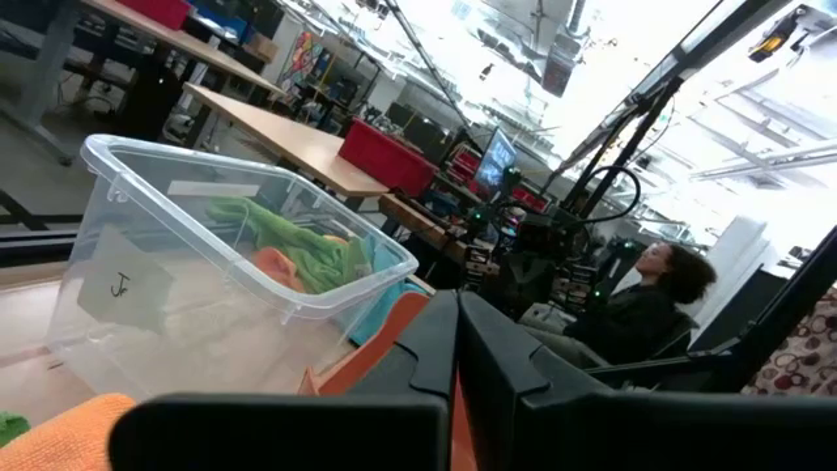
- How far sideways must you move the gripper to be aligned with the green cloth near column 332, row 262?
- Left 103 mm
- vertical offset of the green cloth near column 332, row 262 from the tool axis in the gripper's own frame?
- Down 118 mm
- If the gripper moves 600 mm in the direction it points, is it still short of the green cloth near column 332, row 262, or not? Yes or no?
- No
